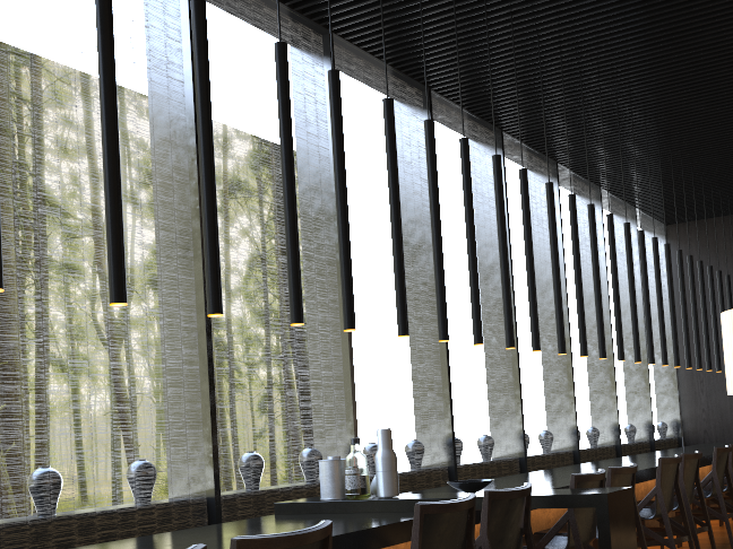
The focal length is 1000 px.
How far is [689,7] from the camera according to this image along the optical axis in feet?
23.8

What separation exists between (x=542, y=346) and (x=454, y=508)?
6843 mm

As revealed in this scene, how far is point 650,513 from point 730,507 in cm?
171

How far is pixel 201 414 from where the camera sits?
220 inches

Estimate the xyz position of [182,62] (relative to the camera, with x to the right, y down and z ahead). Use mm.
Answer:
(-1053, -1207, 5929)

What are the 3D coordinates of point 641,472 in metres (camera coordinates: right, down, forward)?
(2.03, 1.46, 7.24)

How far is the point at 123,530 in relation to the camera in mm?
4973

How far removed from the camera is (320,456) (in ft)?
21.6

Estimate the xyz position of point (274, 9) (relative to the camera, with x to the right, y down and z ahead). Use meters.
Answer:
(-0.61, -1.74, 6.85)

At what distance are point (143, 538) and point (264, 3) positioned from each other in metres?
3.86

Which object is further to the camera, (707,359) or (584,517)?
(707,359)

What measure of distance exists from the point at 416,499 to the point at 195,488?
1429 mm

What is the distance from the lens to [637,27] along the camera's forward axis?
754cm

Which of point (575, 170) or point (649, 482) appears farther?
point (575, 170)

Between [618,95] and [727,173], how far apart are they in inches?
146

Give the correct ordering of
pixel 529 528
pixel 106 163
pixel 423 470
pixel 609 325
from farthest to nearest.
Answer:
pixel 609 325, pixel 423 470, pixel 529 528, pixel 106 163

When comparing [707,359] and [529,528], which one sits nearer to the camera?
[529,528]

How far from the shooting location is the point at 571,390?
35.1 ft

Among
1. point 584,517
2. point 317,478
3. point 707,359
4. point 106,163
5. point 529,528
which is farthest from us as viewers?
point 707,359

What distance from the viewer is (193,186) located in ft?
19.0

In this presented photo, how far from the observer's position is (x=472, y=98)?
29.2 feet

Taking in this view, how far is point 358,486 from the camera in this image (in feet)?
16.1

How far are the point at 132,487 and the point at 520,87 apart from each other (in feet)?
16.6
